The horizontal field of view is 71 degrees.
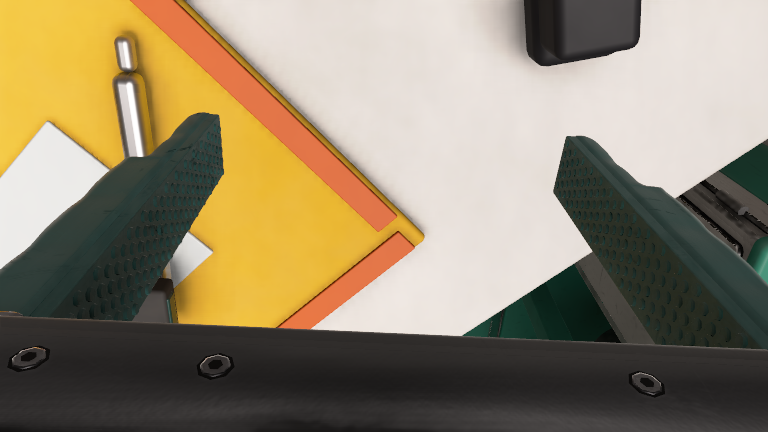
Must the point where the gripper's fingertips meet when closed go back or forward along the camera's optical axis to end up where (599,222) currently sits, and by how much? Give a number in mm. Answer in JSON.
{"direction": "back", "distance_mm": 35}

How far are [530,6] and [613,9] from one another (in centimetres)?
4.8

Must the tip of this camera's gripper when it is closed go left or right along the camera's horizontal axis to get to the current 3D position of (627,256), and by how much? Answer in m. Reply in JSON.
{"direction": "right", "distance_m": 0.065}

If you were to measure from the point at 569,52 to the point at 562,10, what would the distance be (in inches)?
0.80

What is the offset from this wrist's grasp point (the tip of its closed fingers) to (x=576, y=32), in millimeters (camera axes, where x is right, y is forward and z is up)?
(90, 55, 65)

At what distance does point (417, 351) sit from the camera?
0.077 meters

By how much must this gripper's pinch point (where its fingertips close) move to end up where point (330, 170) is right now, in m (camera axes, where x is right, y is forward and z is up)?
(-0.038, 0.140, 0.006)

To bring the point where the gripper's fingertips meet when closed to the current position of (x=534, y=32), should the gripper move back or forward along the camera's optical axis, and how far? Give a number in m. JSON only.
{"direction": "forward", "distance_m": 0.088}

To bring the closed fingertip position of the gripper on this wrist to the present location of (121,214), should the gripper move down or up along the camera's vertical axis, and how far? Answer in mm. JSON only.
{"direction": "down", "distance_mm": 23}

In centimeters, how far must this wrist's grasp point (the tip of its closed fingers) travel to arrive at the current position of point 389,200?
15.9

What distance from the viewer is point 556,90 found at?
13.21 inches

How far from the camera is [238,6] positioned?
0.311 meters

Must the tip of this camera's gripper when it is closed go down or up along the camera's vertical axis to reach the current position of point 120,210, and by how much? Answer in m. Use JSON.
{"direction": "down", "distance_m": 0.022}

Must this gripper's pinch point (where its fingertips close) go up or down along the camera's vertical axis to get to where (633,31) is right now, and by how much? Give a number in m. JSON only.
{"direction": "up", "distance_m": 0.066}

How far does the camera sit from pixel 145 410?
6.5 cm

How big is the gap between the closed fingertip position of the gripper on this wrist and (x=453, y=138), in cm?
15.1

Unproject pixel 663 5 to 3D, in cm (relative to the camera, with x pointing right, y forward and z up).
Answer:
(16.2, 31.2, 12.2)

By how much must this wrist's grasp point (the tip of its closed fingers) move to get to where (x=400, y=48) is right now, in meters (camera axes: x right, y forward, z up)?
(0.006, 0.116, 0.076)

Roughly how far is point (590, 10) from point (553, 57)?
0.042m

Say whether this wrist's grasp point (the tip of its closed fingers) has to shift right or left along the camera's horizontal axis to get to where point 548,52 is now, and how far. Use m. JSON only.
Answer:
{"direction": "right", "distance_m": 0.087}
